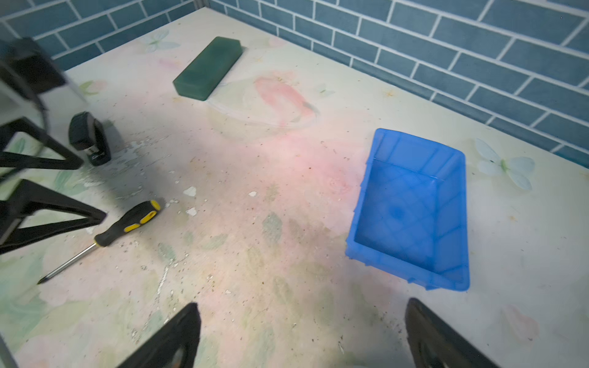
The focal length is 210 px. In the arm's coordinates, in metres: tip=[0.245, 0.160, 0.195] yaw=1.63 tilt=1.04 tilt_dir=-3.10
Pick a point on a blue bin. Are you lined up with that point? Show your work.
Blue bin: at (411, 204)
Where the gripper would land if lowered vertically: (293, 324)
Offset right in the picture ~ 0.188 m
Offset up in the picture ~ 0.151 m
Picture right, in the arm's axes = (cos(yaw), sin(yaw)) = (cos(1.63), sin(1.63)) = (-0.059, 0.998)
Picture up, in the arm's axes = (-sin(yaw), cos(yaw)) = (-0.998, -0.059)
Move = offset right * picture right + offset up * picture up = 0.188 * (-0.059, 0.998) + 0.151 * (-0.998, -0.059) = (-0.162, 0.179) m
Target = tip + move = (0.245, 0.160) + (-0.162, 0.179) = (0.083, 0.339) m
Length of the move = sqrt((-0.162)**2 + 0.179**2) = 0.241 m
Lined up (within 0.02 m)? 0.241 >= 0.02, so no
